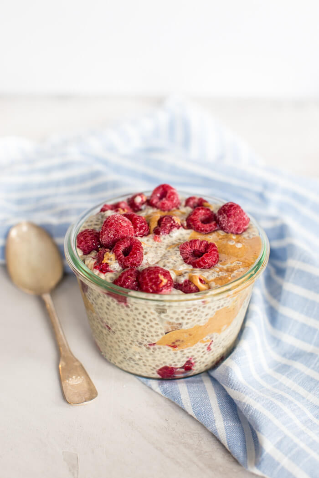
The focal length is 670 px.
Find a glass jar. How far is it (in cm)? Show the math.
Pixel: (163, 317)
Opposite edges: (84, 305), (241, 325)
Span in pixels = √((241 − 84)² + (325 − 305)²) = 158 px
Real span ≈ 8.4 cm
Distance = focal length × real span / span in pixels = 670 × 8.4 / 158 = 35.6 cm
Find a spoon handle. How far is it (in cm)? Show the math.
Pixel: (69, 364)
Opposite edges: (45, 294), (83, 403)
Span in pixels = √((83 − 45)² + (403 − 294)²) = 115 px
Real span ≈ 6.5 cm
Distance = focal length × real span / span in pixels = 670 × 6.5 / 115 = 37.9 cm
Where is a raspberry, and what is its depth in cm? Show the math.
Pixel: (199, 254)
Opposite edges: (179, 249), (218, 258)
Span in pixels = √((218 − 179)² + (258 − 249)²) = 40 px
Real span ≈ 2.2 cm
Distance = focal length × real span / span in pixels = 670 × 2.2 / 40 = 36.9 cm
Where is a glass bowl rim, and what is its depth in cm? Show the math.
Pixel: (151, 297)
Opposite edges: (65, 254), (262, 271)
Span in pixels = √((262 − 65)² + (271 − 254)²) = 198 px
Real span ≈ 10.5 cm
Distance = focal length × real span / span in pixels = 670 × 10.5 / 198 = 35.5 cm
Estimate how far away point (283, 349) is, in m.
0.397
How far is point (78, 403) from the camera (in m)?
0.360
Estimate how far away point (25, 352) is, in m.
0.396
